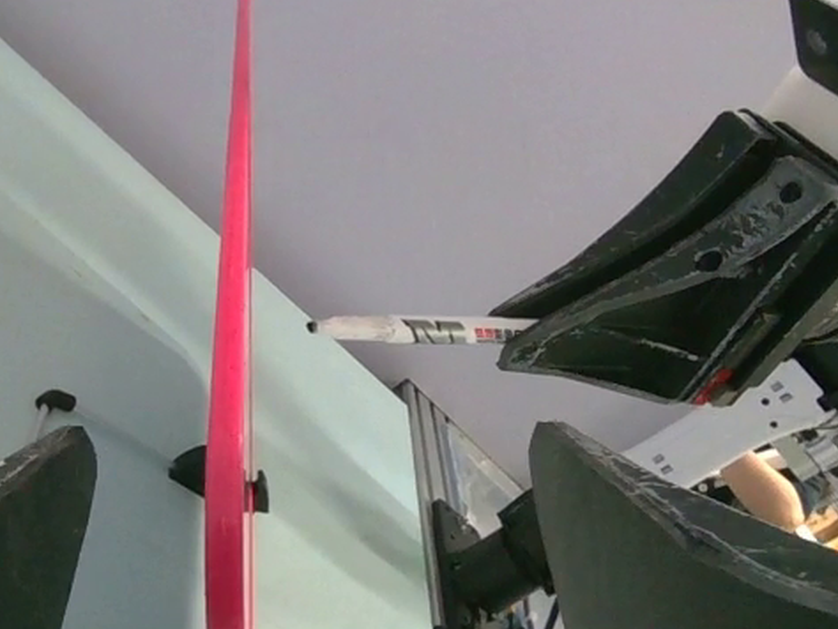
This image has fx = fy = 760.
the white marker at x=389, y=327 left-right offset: 2.6 cm right.
